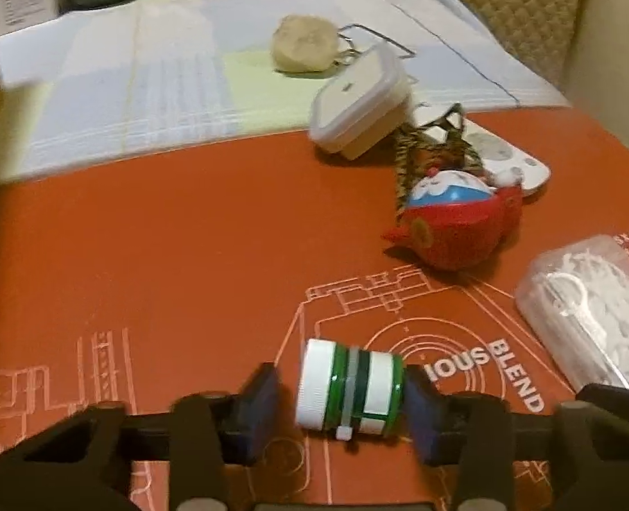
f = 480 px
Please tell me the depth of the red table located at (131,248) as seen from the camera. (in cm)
22.4
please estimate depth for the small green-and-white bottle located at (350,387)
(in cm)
14.6
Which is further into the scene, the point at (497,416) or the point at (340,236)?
point at (340,236)
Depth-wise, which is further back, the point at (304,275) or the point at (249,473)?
point at (304,275)
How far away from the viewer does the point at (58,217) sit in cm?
23.6
